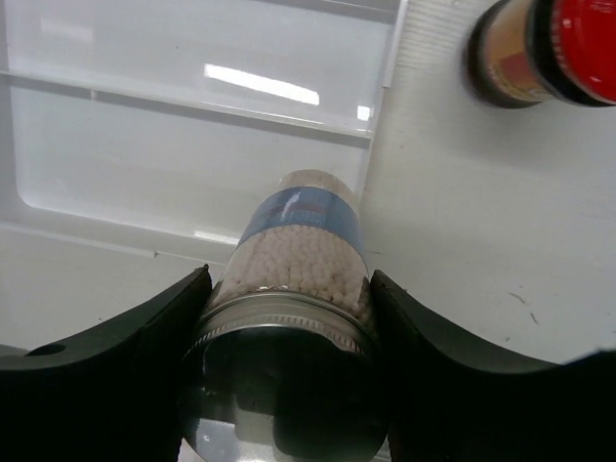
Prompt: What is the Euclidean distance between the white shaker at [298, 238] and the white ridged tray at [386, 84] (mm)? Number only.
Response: 143

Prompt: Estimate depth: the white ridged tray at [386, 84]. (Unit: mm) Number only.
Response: 237

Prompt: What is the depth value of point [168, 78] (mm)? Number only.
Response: 279

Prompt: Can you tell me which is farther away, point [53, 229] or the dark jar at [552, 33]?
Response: point [53, 229]

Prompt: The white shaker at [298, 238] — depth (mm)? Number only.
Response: 137

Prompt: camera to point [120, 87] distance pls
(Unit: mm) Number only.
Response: 283

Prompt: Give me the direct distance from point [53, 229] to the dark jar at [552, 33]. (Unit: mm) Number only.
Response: 325

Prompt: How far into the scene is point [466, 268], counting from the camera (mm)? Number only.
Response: 306

